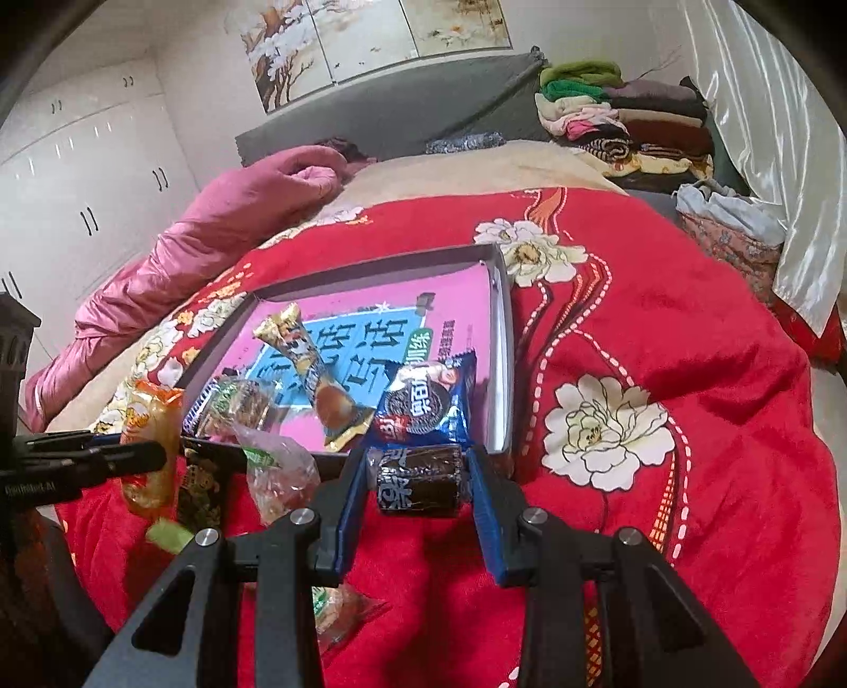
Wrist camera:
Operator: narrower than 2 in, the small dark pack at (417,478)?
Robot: Yes.
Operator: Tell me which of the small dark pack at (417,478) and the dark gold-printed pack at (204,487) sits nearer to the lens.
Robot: The small dark pack.
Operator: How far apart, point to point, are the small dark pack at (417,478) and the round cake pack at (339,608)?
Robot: 8.2 cm.
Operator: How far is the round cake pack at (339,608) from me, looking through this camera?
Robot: 11.4 cm.
